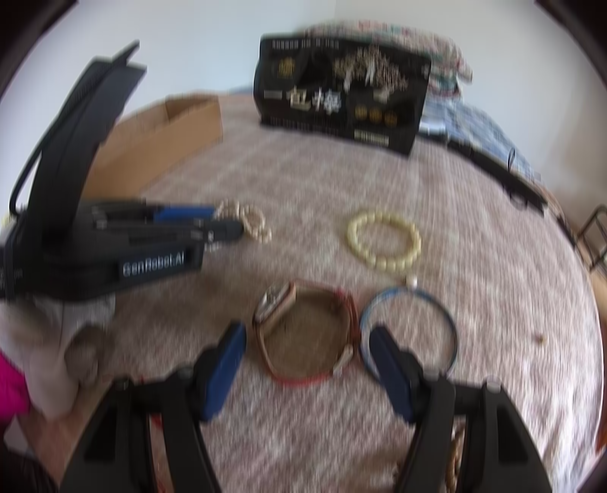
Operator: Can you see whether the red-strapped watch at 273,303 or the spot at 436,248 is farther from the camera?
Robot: spot at 436,248
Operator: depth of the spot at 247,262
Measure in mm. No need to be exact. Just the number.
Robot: 158
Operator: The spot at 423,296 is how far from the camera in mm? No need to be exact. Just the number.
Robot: 144
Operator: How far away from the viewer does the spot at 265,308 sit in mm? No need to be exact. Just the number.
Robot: 121
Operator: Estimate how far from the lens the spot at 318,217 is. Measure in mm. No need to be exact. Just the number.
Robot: 188
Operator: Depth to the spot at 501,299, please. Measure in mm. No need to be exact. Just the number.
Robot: 143
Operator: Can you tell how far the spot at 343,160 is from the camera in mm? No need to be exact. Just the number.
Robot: 244
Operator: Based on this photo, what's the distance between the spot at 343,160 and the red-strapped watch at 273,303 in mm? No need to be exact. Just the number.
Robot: 194
